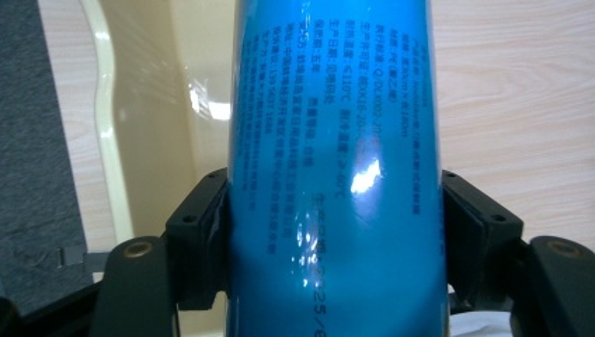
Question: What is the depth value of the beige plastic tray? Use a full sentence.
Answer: From the viewpoint of this photo, the beige plastic tray is 25.2 cm away.

